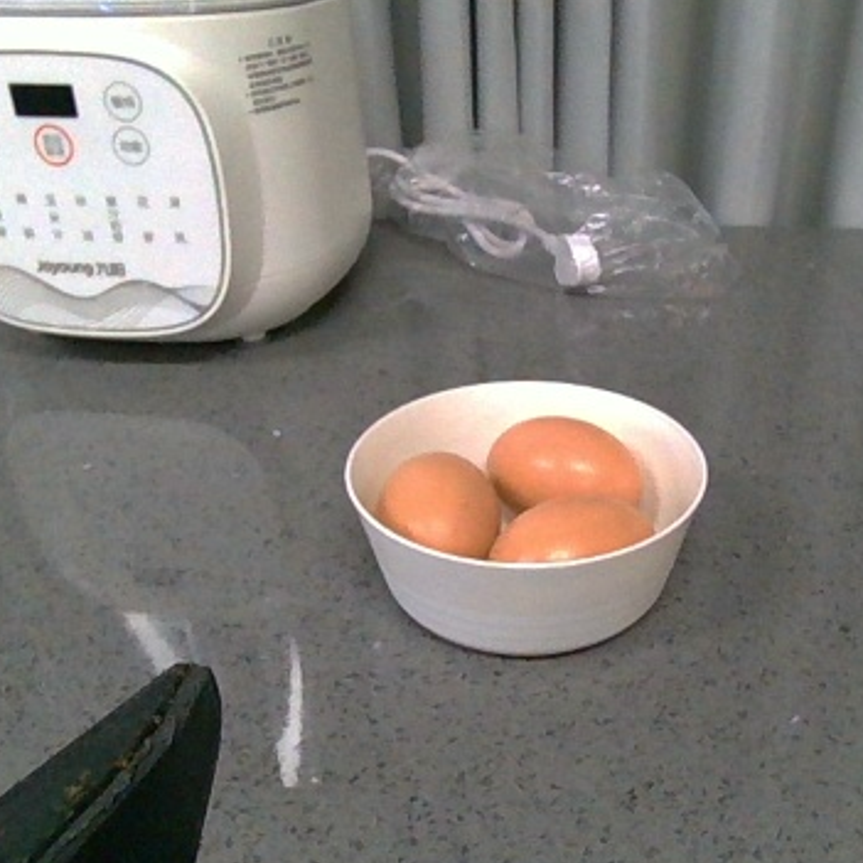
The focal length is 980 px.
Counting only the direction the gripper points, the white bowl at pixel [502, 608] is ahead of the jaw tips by 6.3 inches.
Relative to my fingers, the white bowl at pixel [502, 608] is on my left.
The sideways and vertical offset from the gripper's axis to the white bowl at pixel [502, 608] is 0.5 inches to the left and 4.5 inches down.
